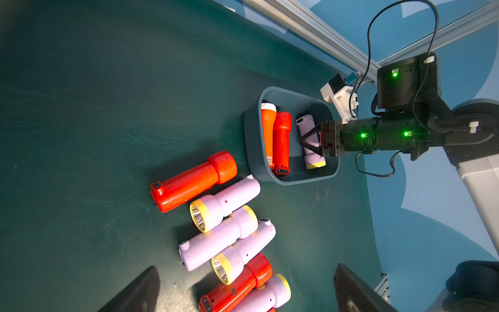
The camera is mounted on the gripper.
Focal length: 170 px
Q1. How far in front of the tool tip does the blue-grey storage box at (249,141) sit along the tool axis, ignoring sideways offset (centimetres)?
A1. 24.2 centimetres.

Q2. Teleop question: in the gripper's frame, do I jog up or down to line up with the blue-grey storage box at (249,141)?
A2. Down.

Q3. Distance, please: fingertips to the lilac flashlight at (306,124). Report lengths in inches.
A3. 15.1 inches.

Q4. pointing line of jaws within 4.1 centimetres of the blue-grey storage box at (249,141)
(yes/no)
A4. Yes.

